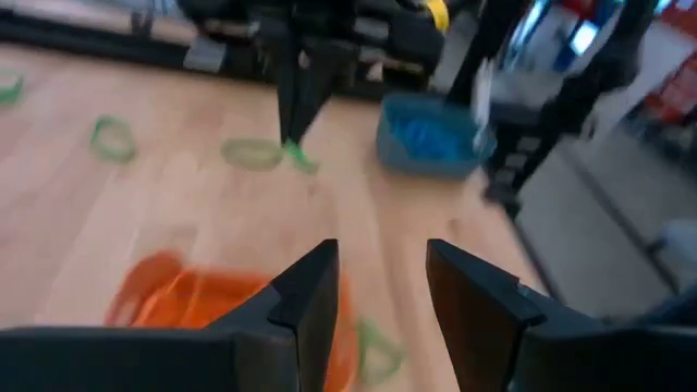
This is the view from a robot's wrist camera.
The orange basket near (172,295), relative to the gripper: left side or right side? Left.
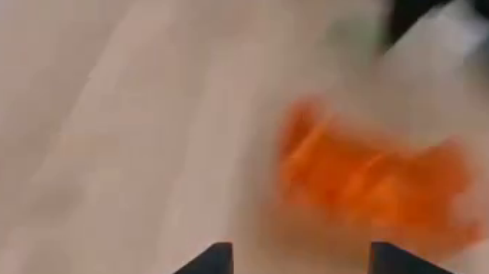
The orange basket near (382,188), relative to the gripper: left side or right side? Right.
